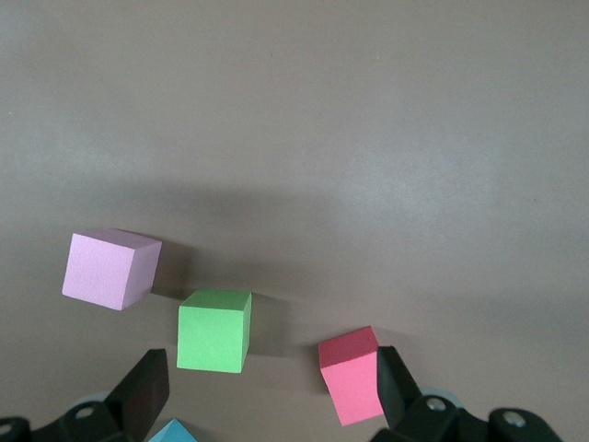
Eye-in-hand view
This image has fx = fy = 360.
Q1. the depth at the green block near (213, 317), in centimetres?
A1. 32.7 centimetres

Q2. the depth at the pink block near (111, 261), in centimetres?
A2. 32.4 centimetres

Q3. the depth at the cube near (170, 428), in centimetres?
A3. 38.5 centimetres

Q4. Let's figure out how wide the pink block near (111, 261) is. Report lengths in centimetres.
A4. 8.0 centimetres

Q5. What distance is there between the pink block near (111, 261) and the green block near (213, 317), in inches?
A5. 4.2 inches

